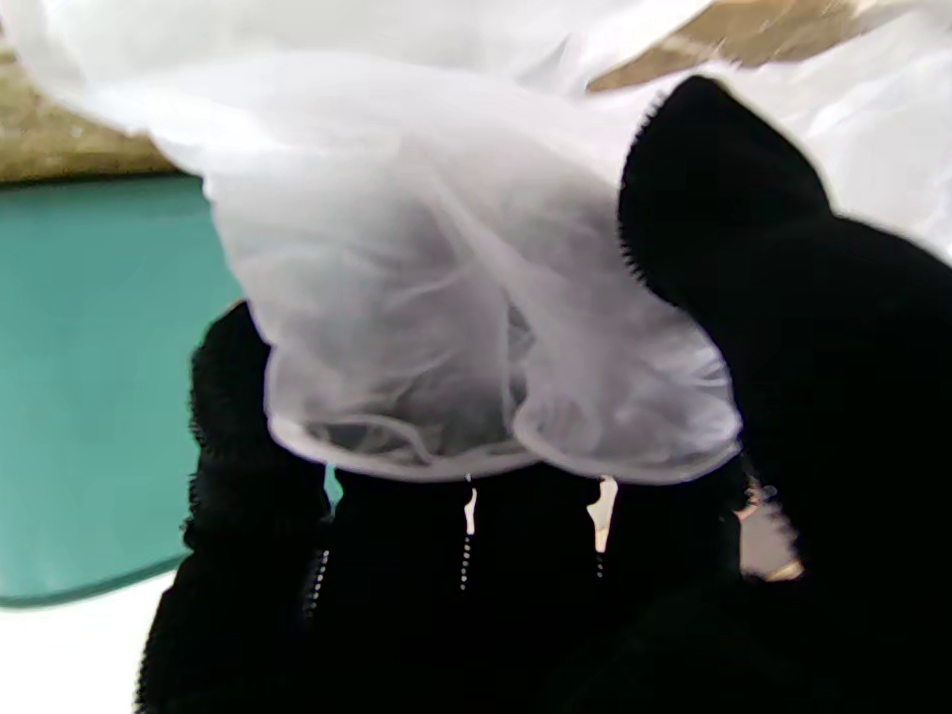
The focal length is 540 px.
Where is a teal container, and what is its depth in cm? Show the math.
Position in the image: (84, 284)
Endpoints: (69, 182), (135, 580)
Apparent span = sqrt((135 - 69)^2 + (580 - 182)^2) = 403 px
Real span: about 14.5 cm
Distance = focal length * real span / apparent span = 540 * 14.5 / 403 = 19.4 cm
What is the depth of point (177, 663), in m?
0.086
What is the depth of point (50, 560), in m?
0.187
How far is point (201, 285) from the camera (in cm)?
21.0
